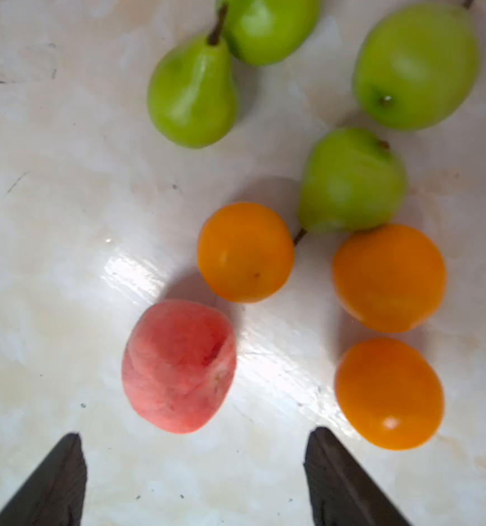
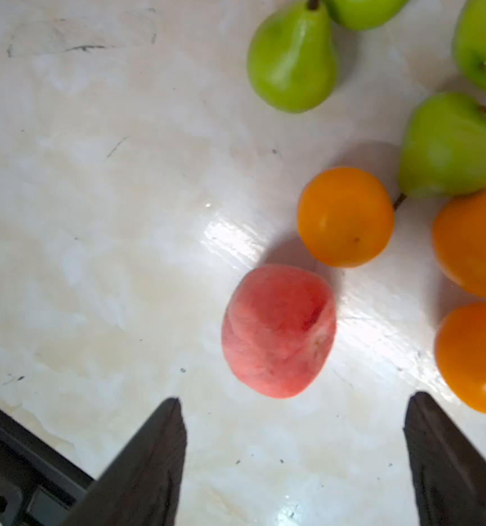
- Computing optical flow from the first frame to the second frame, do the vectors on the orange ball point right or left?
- right
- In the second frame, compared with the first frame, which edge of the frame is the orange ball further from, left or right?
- left
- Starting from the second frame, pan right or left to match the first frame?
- right
